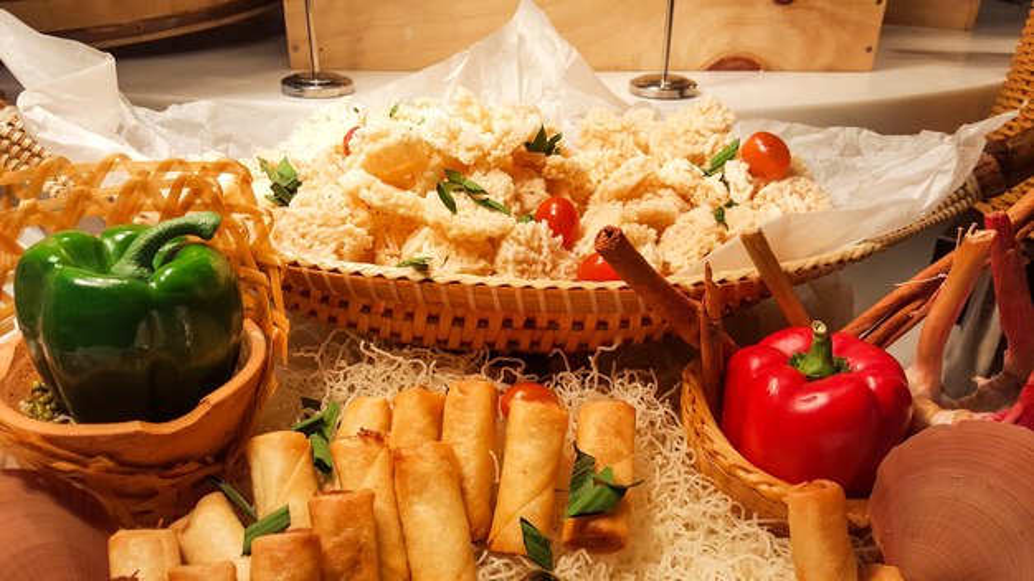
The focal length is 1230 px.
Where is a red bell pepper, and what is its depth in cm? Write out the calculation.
Position in the image: (816, 406)
Endpoints: (725, 390), (907, 421)
Apparent size = sqrt((907 - 725)^2 + (421 - 390)^2) = 185 px
True size: about 8.0 cm
Depth = focal length * true size / apparent size = 1230 * 8.0 / 185 = 53.2 cm
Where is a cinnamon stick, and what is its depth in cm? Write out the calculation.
Position in the image: (932, 276)
Endpoints: (848, 332), (1033, 207)
Apparent size = sqrt((1033 - 848)^2 + (332 - 207)^2) = 223 px
True size: about 10.7 cm
Depth = focal length * true size / apparent size = 1230 * 10.7 / 223 = 59.0 cm
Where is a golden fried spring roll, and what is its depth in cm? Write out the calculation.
Position in the image: (473, 448)
Endpoints: (468, 380), (479, 540)
Apparent size = sqrt((479 - 468)^2 + (540 - 380)^2) = 160 px
True size: about 7.0 cm
Depth = focal length * true size / apparent size = 1230 * 7.0 / 160 = 53.8 cm
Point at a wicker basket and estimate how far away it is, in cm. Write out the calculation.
Position in the image: (537, 302)
Endpoints: (289, 307), (978, 198)
Apparent size = sqrt((978 - 289)^2 + (307 - 198)^2) = 698 px
True size: about 34.9 cm
Depth = focal length * true size / apparent size = 1230 * 34.9 / 698 = 61.5 cm
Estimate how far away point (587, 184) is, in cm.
71.8
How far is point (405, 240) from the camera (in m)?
0.67
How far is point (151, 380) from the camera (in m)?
0.51
